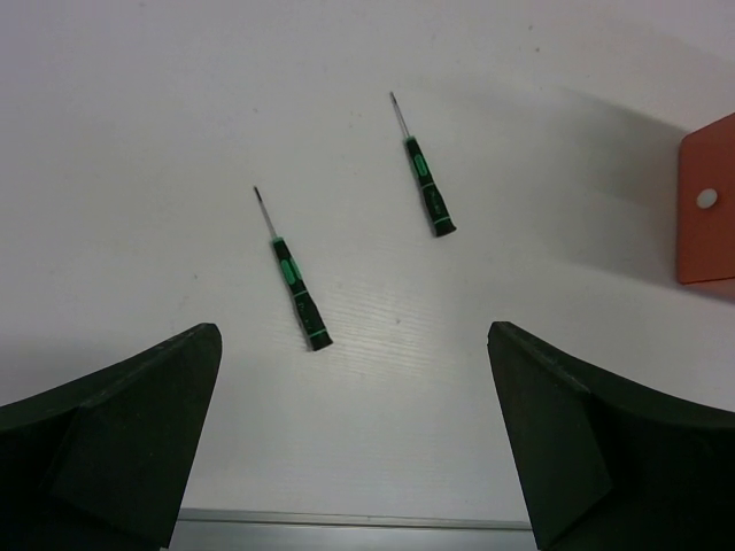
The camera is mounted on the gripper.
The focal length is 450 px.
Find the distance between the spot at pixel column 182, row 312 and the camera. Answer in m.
0.337
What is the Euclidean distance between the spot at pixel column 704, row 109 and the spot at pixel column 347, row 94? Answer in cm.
44.8
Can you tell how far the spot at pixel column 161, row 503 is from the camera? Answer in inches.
4.3
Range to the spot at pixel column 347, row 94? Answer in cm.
40.0
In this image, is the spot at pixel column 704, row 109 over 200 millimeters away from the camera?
yes
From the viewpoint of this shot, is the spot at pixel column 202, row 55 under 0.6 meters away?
yes
